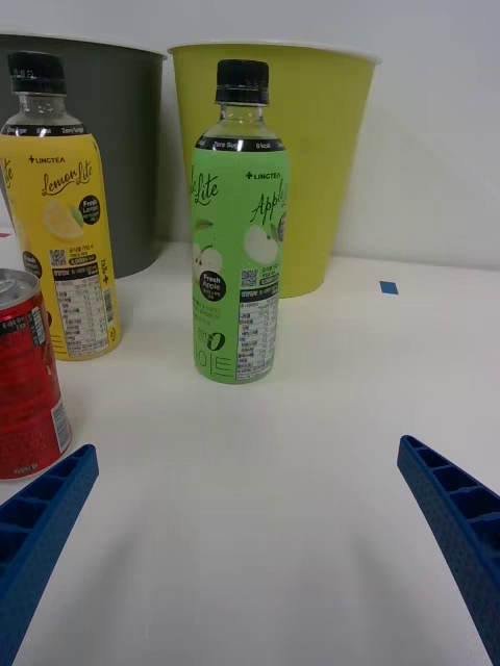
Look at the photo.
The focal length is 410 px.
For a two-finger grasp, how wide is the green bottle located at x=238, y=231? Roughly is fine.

0.06m

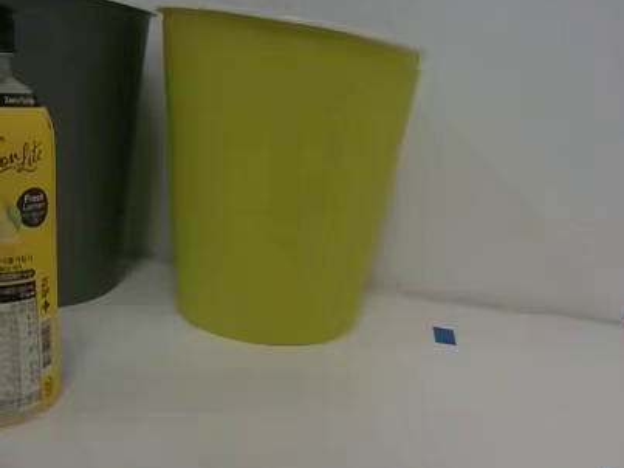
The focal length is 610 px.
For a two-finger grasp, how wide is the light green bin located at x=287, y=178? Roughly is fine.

0.17m

